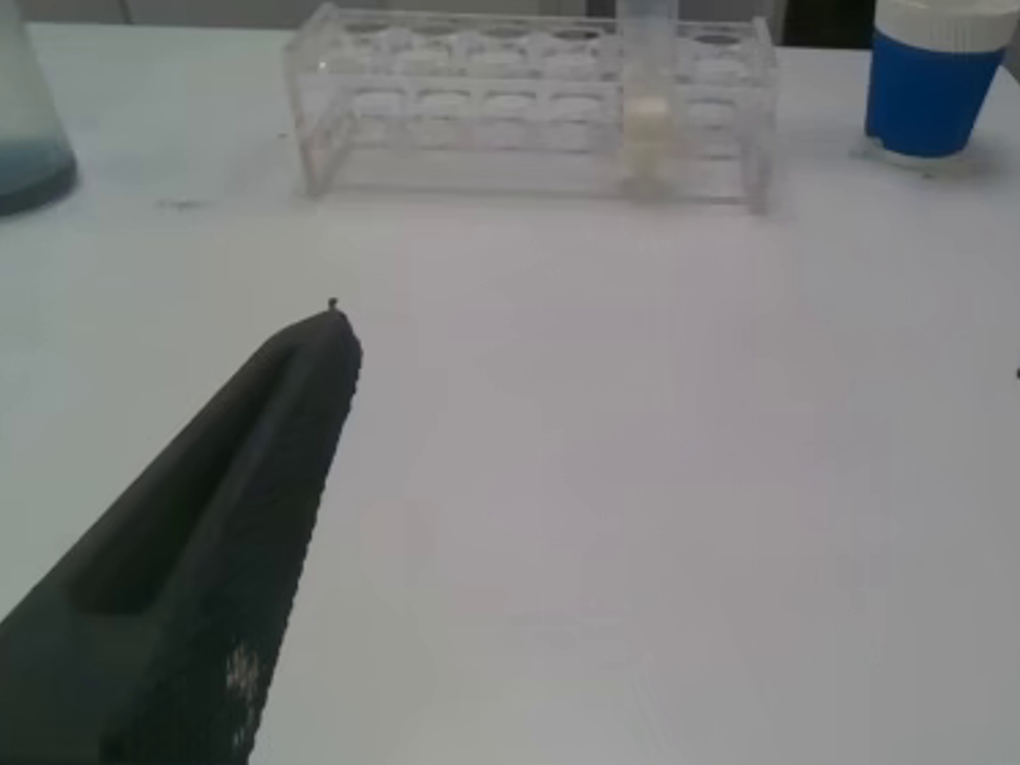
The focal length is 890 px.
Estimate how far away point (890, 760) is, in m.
0.236
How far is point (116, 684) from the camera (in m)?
0.068
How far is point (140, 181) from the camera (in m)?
0.464
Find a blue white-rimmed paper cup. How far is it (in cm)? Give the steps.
Pixel: (942, 39)
Endpoints: (873, 60), (996, 69)
Size in pixels = sqrt((996 - 873)^2 + (69 - 60)^2) = 123 px
Actual size: about 6.4 cm
Distance = focal length * actual size / size in pixels = 890 * 6.4 / 123 = 46.3 cm
